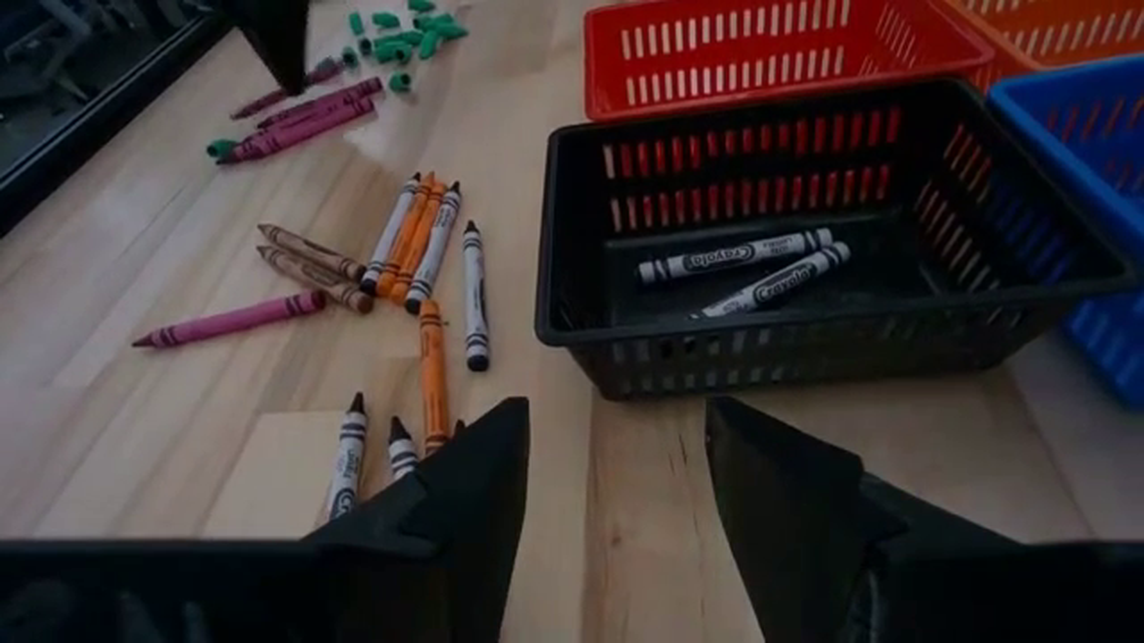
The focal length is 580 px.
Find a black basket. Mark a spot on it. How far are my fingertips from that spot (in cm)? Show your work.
Where the fingertips would meet: pixel (629, 427), depth ≈ 11.0 cm
Black basket: pixel (590, 306), depth ≈ 21.7 cm
Ahead = object depth − fingertip depth = 21.7 − 11.0 = 10.7 cm
Right of the fingertips ≈ -0.5 cm
Down from the fingertips ≈ -2.7 cm
Distance = √(ahead² + right² + down²) = √(10.7² + (-0.5)² + (-2.7)²) = 11.0 cm
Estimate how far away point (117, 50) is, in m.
3.14
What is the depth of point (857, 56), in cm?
30.4
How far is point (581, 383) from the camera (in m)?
0.22
